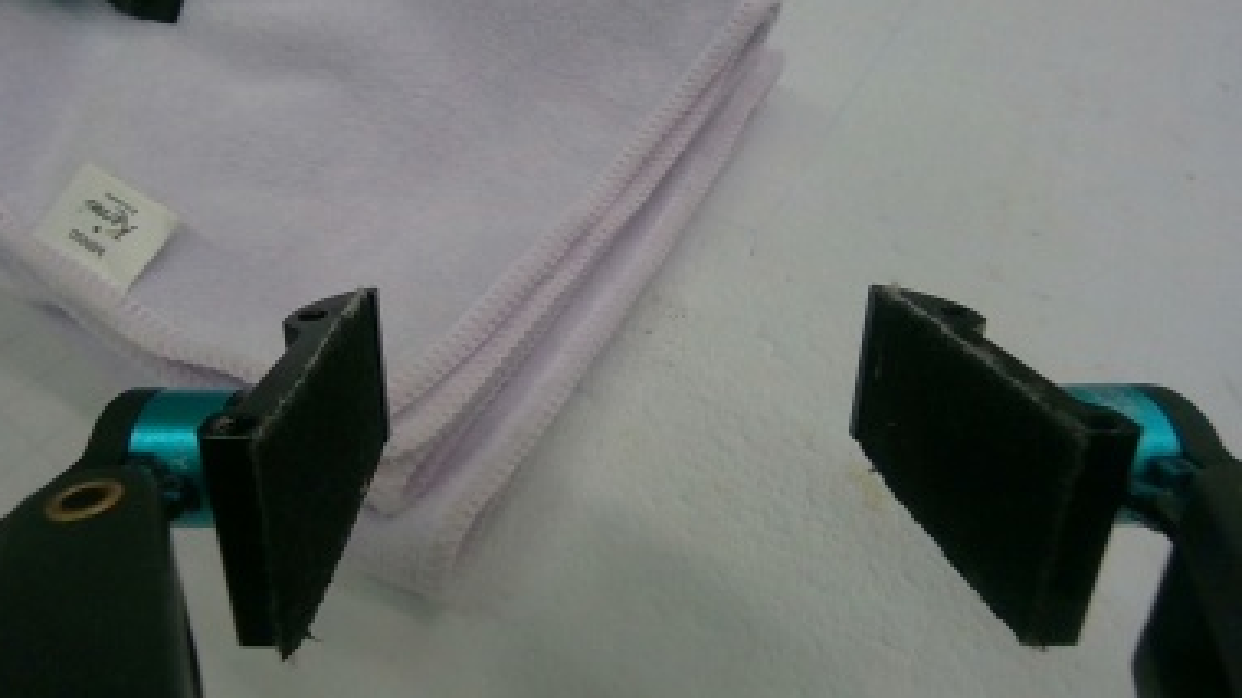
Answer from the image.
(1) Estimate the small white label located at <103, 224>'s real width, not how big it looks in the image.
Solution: Best guess: 0.021 meters.
